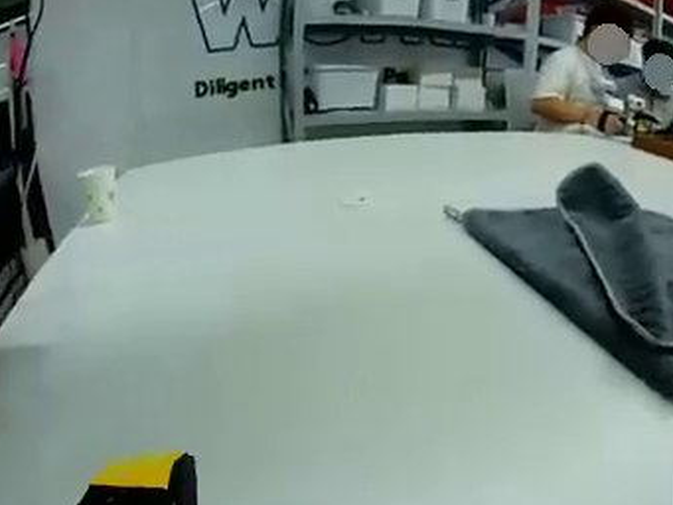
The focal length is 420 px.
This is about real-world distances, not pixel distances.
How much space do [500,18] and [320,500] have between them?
343.8 cm

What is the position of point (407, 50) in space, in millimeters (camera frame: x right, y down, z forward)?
(451, -1476, 2759)

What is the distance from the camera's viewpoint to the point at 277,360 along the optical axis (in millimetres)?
280

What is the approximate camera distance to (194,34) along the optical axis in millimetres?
2307

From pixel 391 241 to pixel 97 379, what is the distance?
0.33 metres

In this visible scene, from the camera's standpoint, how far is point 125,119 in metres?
2.33

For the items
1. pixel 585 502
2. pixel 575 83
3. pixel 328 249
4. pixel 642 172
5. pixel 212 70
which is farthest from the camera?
pixel 212 70

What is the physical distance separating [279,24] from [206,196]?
89.18 inches

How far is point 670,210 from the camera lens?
52.9 cm

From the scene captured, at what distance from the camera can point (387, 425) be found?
218 mm

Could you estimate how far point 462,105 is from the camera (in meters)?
2.65

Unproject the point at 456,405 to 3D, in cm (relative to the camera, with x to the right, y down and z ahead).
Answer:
(6.8, 9.0, 22.5)

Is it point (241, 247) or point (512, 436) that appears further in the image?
point (241, 247)

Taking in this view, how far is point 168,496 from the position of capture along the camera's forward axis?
83 mm

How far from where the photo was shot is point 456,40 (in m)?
2.82

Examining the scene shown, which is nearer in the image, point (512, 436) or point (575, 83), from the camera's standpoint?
point (512, 436)

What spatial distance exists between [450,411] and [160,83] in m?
2.71

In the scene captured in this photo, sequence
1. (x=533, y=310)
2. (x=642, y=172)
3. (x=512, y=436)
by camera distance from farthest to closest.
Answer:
(x=642, y=172) → (x=533, y=310) → (x=512, y=436)

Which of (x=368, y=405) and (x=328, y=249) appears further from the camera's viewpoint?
(x=328, y=249)

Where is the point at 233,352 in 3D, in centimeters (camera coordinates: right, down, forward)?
(-7.7, 7.0, 29.3)

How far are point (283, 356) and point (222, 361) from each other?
45 millimetres

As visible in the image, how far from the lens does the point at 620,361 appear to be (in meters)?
0.23

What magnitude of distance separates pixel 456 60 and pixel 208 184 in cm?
276.4
